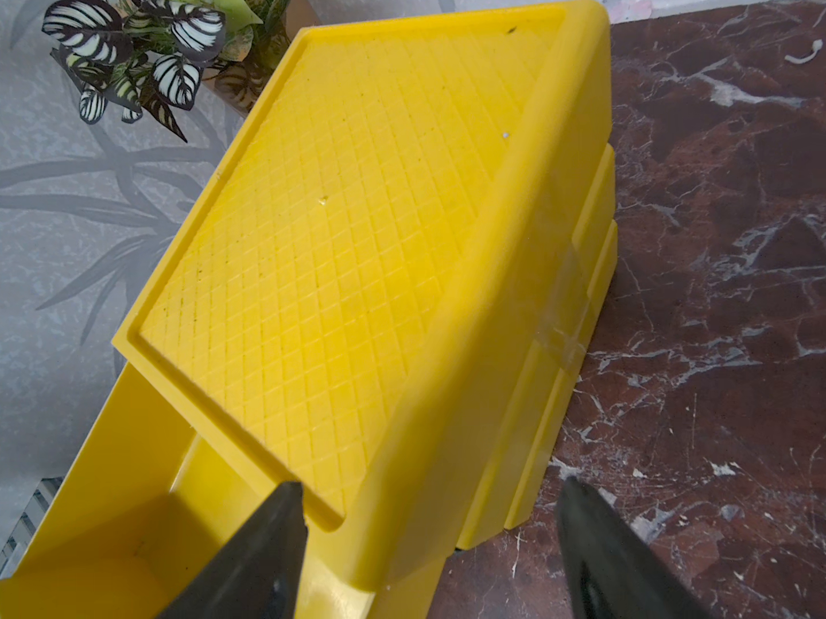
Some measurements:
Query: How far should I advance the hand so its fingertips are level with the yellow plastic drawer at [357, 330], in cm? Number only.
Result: 5.6
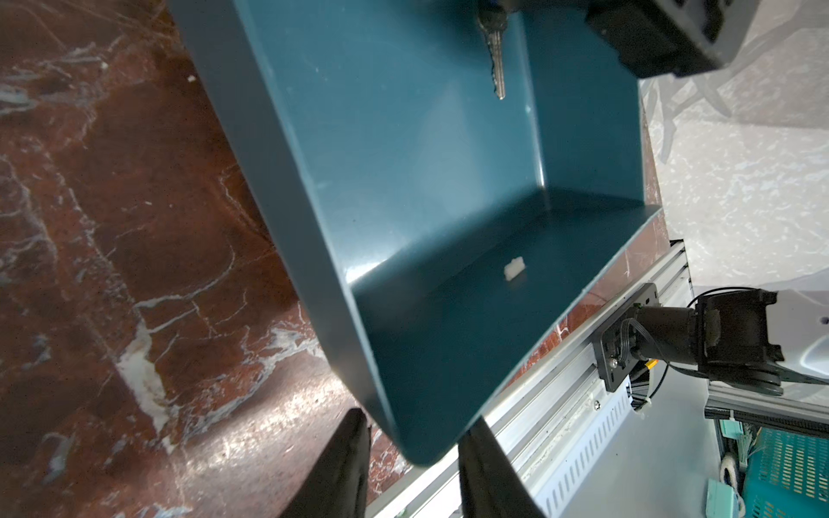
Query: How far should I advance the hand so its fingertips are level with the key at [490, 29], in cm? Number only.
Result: 13.7
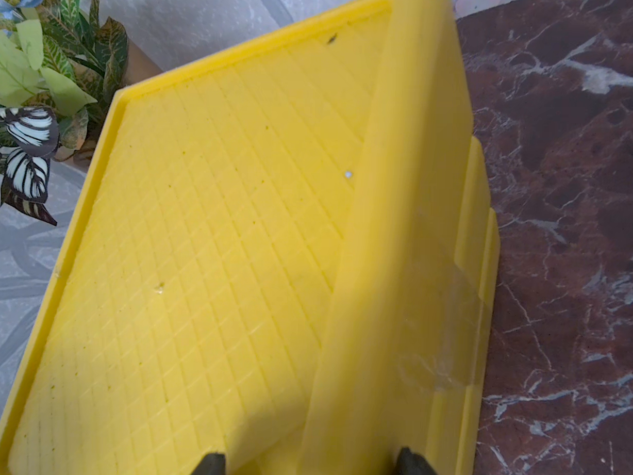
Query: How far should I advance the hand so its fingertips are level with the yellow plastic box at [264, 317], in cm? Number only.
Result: 2.8
